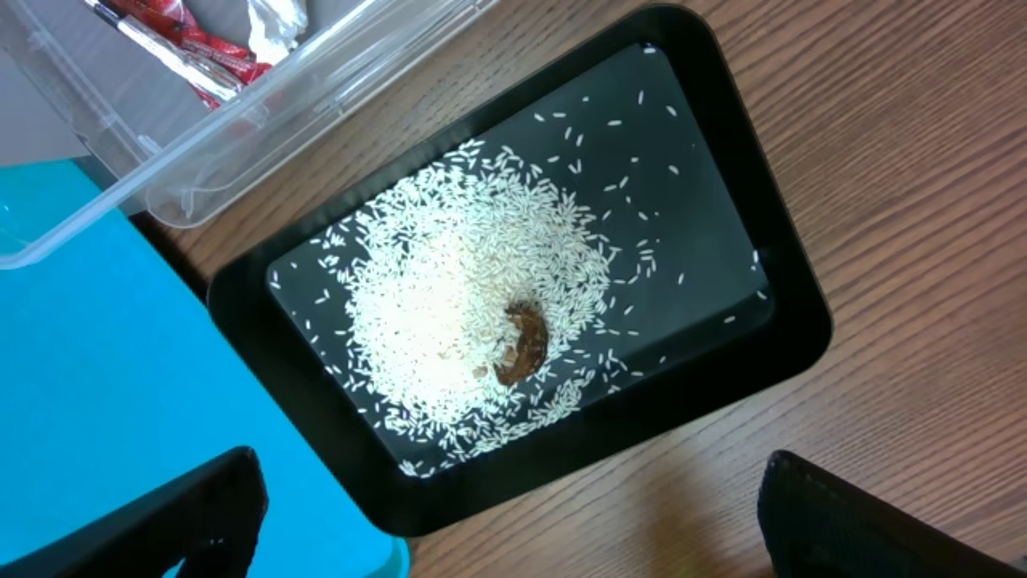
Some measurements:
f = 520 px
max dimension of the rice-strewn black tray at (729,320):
27.3 cm
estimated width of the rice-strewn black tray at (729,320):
19.4 cm
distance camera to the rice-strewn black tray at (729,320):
29.1 cm
